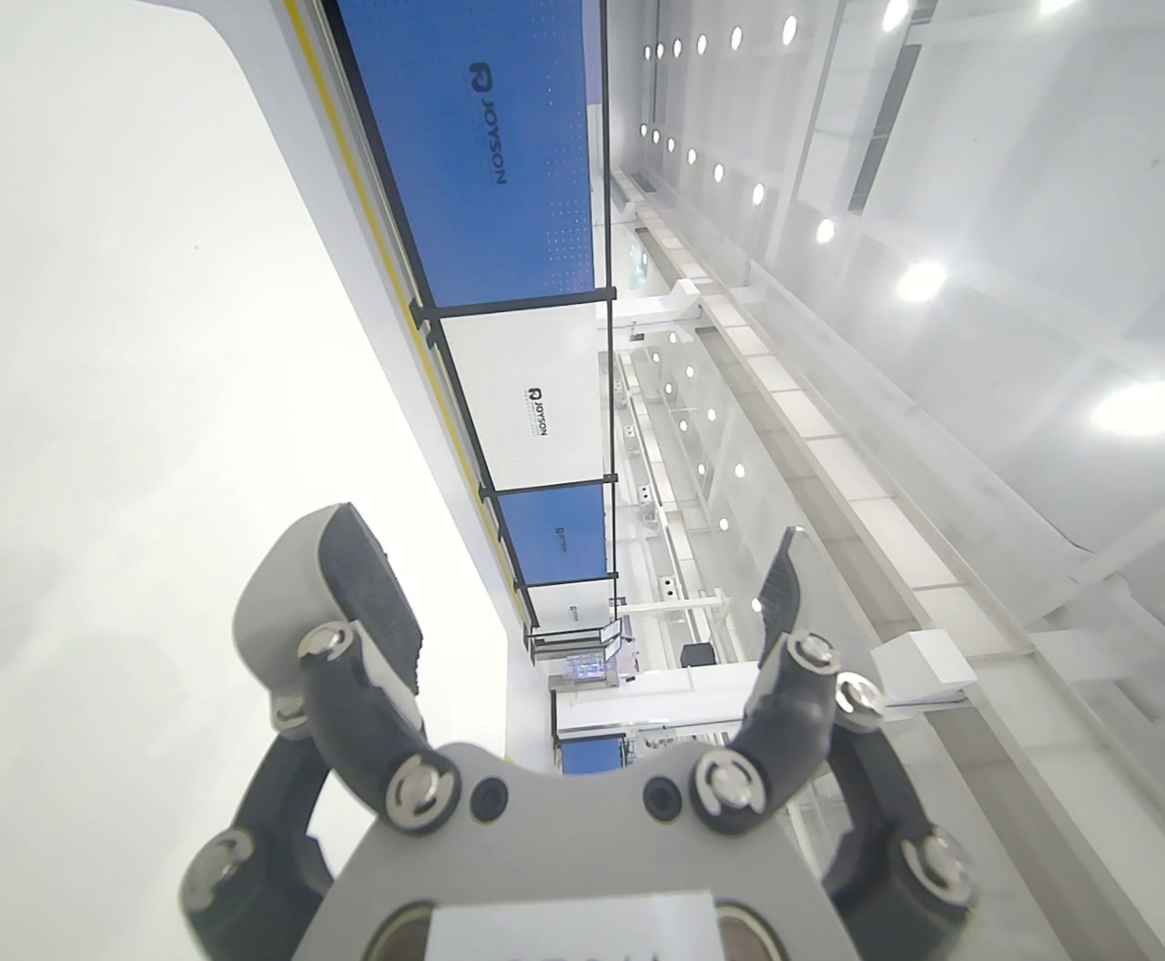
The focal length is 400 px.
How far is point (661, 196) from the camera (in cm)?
613.2
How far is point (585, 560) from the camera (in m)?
2.568
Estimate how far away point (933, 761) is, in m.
2.682
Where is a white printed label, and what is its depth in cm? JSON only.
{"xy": [637, 925], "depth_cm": 4.7}
